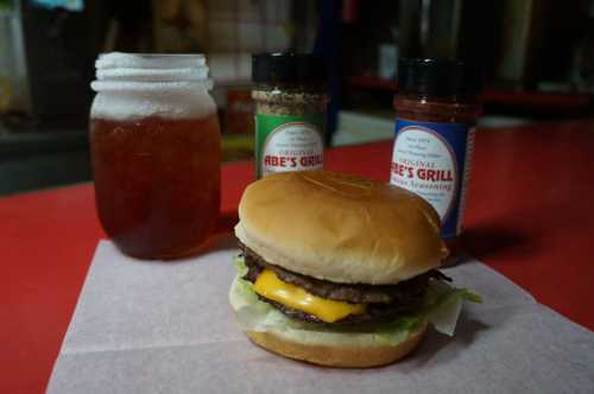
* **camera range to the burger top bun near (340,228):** 41.1 centimeters
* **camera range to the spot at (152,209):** 50.6 centimeters
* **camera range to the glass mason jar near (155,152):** 49.7 centimeters
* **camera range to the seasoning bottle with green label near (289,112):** 52.4 centimeters
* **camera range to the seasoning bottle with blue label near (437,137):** 49.5 centimeters
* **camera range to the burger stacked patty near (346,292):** 40.8 centimeters
